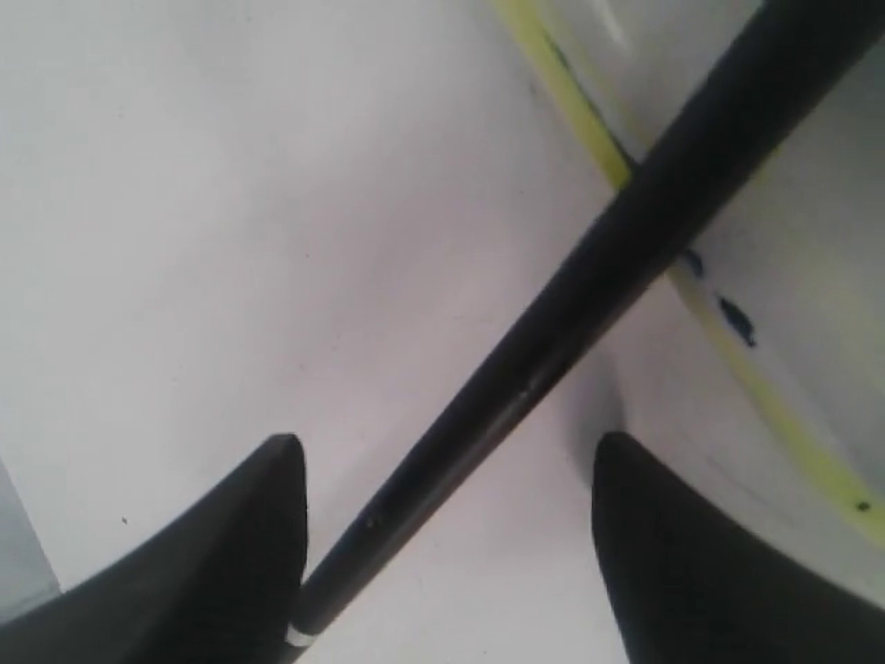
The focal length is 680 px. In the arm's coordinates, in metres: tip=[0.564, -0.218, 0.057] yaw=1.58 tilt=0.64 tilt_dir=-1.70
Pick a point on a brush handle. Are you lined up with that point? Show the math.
Brush handle: at (595, 277)
Spot straight below the gripper: (450, 482)
Offset right in the picture ≈ 0.026 m
Offset up in the picture ≈ 0.042 m
Picture right, in the arm's axes = (cos(yaw), sin(yaw)) = (cos(1.58), sin(1.58)) = (-0.009, 1.000)
Picture up, in the arm's axes = (-sin(yaw), cos(yaw)) = (-1.000, -0.009)
Move = offset right × picture right + offset up × picture up = 0.026 × (-0.009, 1.000) + 0.042 × (-1.000, -0.009) = (-0.042, 0.026) m
Target = tip + move = (0.564, -0.218) + (-0.042, 0.026) = (0.522, -0.192) m
Distance to move = √((-0.042)² + 0.026²) = 0.049 m
Lined up (within 0.02 m)? 0.049 ≥ 0.02, so no
